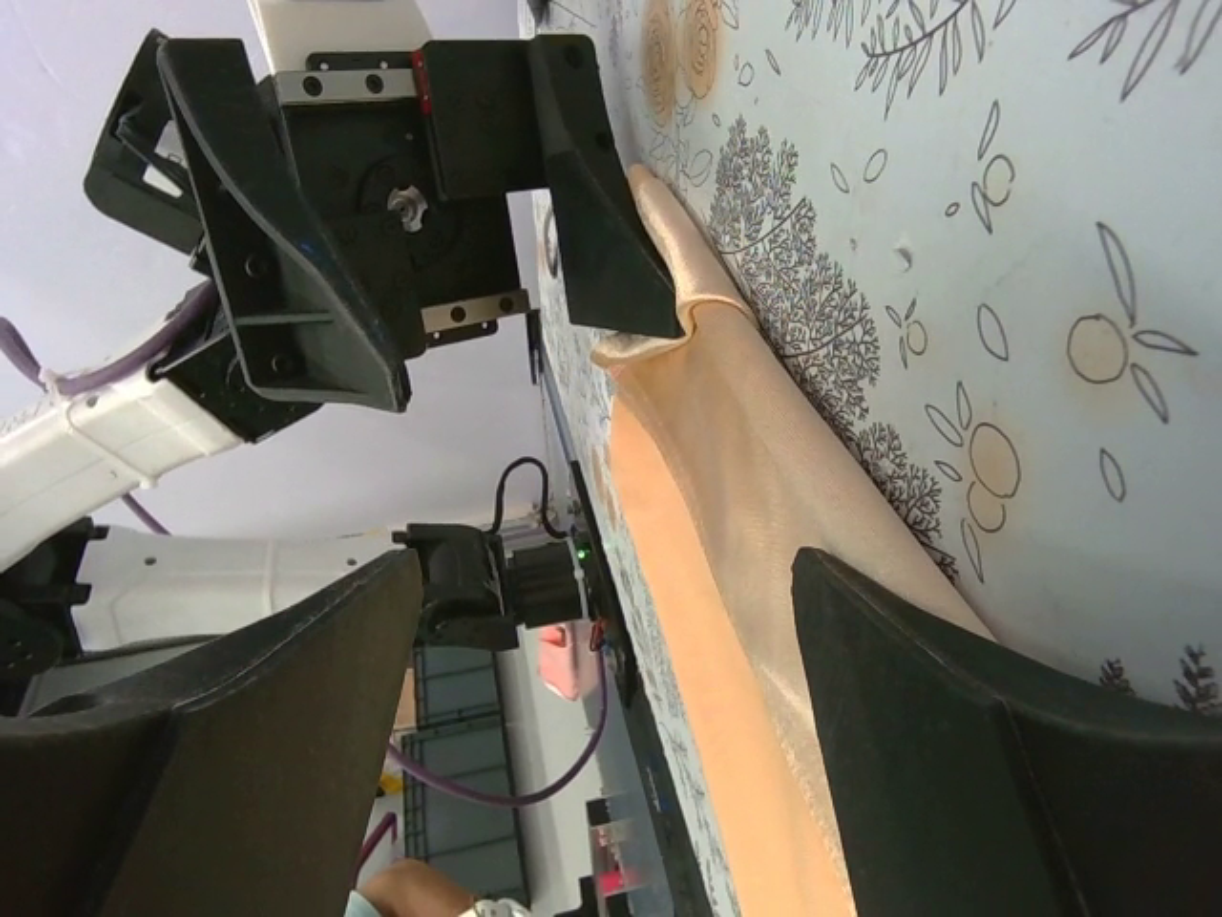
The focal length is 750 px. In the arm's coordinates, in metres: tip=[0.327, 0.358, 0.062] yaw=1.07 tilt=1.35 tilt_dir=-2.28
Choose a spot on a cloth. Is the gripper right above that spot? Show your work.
Cloth: at (732, 472)
Where the gripper would land: (798, 532)
Error right in the picture: about -0.036 m
Error up in the picture: about -0.013 m, ignoring height (the point only appears above the landing spot because of the viewpoint)
Picture right, in the arm's axes = (cos(yaw), sin(yaw)) = (cos(1.07), sin(1.07)) = (0.480, 0.877)
Picture up, in the arm's axes = (-sin(yaw), cos(yaw)) = (-0.877, 0.480)
Move = error right * picture right + error up * picture up = -0.036 * (0.480, 0.877) + (-0.013) * (-0.877, 0.480) = (-0.006, -0.038) m
New position = tip + move = (0.327, 0.358) + (-0.006, -0.038) = (0.321, 0.320) m
Distance to move = sqrt((-0.006)^2 + (-0.038)^2) = 0.038 m
Lined up (within 0.02 m)? 0.038 >= 0.02, so no
